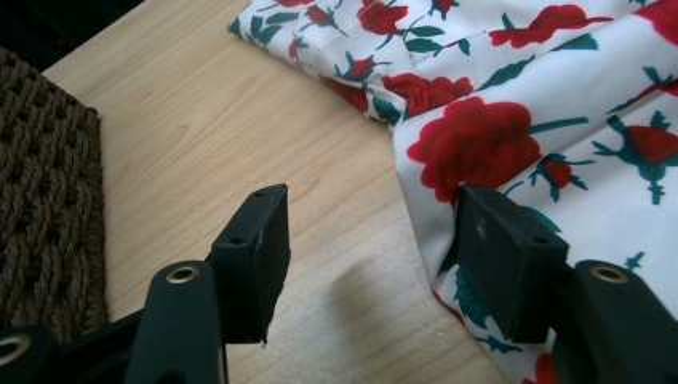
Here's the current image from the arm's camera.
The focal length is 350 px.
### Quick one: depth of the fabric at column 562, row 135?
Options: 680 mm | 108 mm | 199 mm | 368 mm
108 mm

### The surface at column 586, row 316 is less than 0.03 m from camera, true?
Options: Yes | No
No

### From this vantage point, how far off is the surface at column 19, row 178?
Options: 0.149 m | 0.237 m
0.149 m

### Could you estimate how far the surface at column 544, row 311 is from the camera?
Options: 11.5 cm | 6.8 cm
6.8 cm

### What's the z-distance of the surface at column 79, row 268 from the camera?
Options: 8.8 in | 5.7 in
5.7 in

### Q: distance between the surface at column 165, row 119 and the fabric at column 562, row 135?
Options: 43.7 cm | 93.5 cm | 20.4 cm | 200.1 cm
20.4 cm

